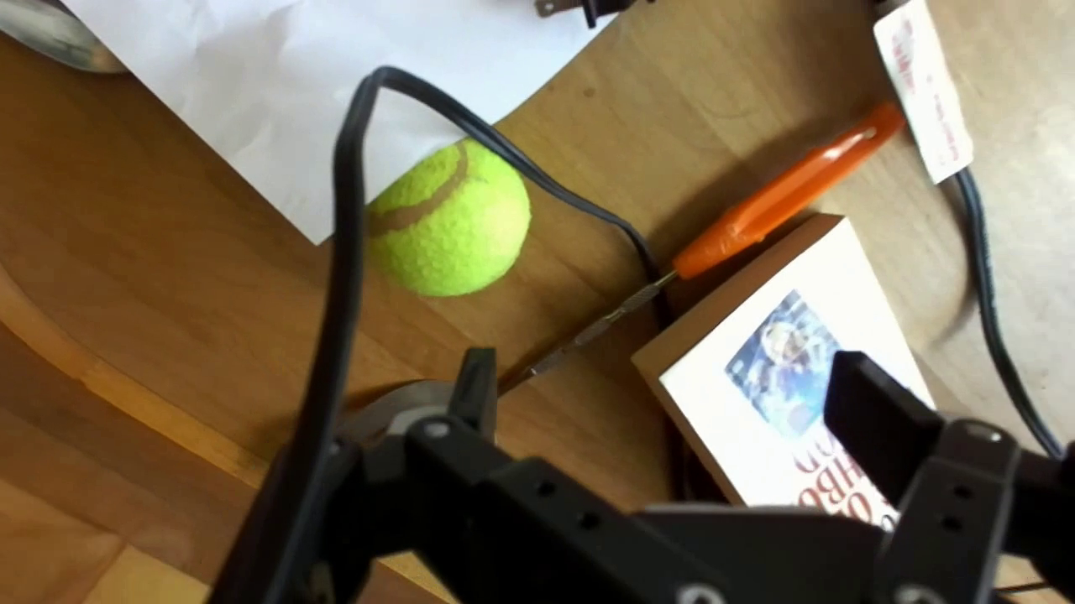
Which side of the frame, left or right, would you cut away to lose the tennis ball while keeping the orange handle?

left

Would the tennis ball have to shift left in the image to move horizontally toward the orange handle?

no

